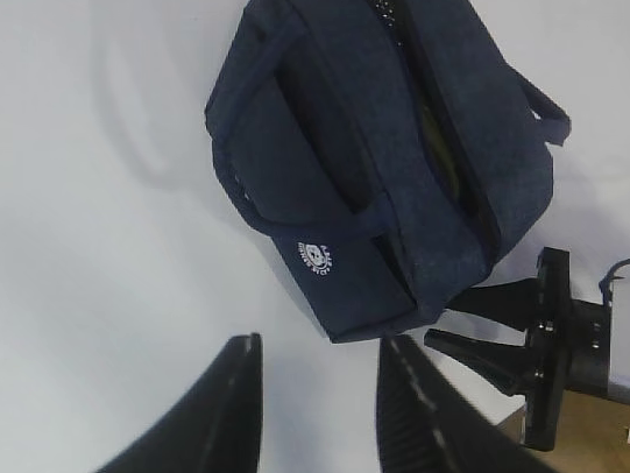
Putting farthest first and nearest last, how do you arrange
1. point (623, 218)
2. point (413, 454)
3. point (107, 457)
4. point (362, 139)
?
point (623, 218) > point (107, 457) > point (362, 139) > point (413, 454)

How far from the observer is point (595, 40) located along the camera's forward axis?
62.4cm

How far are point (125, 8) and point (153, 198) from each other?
16.8 centimetres

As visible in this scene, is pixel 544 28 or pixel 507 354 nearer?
pixel 507 354

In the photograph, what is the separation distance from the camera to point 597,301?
545mm

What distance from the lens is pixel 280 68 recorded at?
1.056 ft

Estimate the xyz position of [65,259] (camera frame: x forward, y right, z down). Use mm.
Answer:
(428, -186, 17)

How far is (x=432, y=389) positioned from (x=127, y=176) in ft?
1.331

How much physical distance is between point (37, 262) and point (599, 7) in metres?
0.623

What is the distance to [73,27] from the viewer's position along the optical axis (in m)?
0.473

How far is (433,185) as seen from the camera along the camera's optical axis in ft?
1.038

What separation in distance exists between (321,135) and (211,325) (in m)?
0.197

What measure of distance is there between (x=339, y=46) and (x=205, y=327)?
24.2 centimetres

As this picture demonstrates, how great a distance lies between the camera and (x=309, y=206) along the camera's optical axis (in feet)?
1.136

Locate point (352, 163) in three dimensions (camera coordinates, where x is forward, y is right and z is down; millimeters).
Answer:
(310, 20, -40)

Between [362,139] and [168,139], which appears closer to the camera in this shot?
[362,139]

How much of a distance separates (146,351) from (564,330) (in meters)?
0.289

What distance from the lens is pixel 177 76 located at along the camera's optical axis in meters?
0.485

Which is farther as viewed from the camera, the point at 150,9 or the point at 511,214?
the point at 150,9

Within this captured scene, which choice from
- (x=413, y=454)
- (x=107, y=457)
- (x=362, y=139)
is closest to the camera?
(x=413, y=454)

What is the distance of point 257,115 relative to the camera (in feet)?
1.117

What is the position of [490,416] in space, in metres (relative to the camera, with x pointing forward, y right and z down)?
(0.490, 0.148, 0.152)

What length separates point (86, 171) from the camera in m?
0.448
